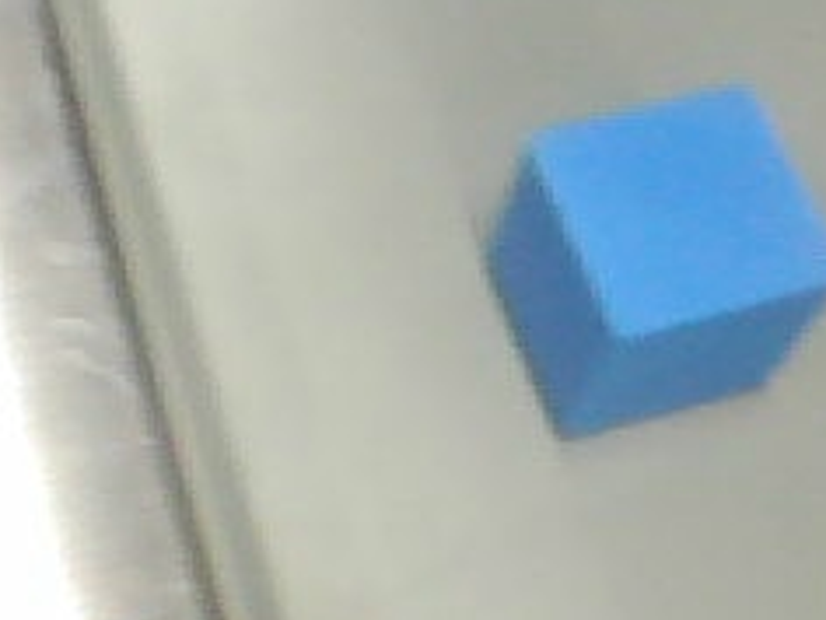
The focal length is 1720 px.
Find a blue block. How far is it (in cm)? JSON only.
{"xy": [663, 260], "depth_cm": 23.8}
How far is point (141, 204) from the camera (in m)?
0.276
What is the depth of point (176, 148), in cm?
28.5
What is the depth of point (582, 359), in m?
0.246
